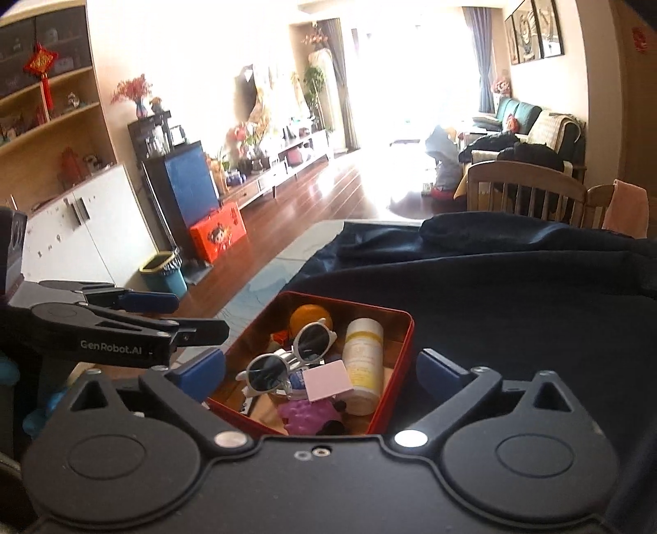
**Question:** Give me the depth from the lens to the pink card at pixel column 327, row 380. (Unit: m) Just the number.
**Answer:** 0.274

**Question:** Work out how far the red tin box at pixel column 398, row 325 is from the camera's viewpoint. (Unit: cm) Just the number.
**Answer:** 34.5

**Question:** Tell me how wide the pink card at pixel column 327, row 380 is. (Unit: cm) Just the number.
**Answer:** 4.1

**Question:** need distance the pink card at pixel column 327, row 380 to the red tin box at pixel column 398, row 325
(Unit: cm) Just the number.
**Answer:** 11.7

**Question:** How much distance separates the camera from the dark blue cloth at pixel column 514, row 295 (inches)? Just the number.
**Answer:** 15.0

